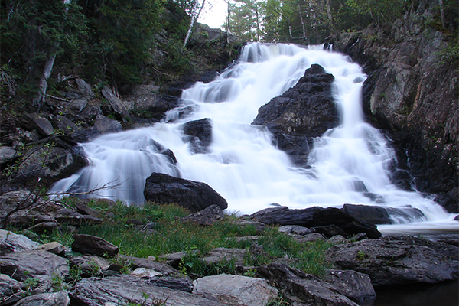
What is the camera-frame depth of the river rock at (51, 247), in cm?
351.4
